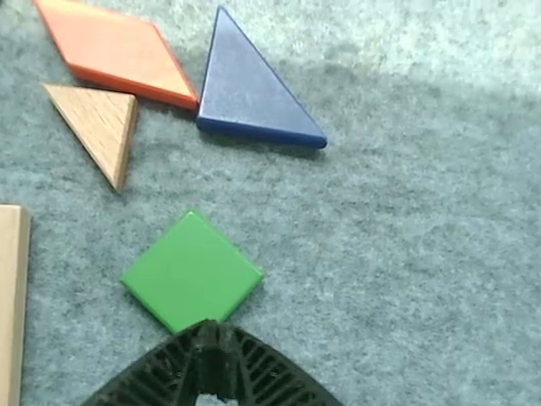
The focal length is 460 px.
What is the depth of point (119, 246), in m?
0.17
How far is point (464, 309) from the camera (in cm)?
17.0
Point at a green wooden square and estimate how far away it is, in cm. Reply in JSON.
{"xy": [192, 272], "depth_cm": 15.7}
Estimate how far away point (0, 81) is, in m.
0.17
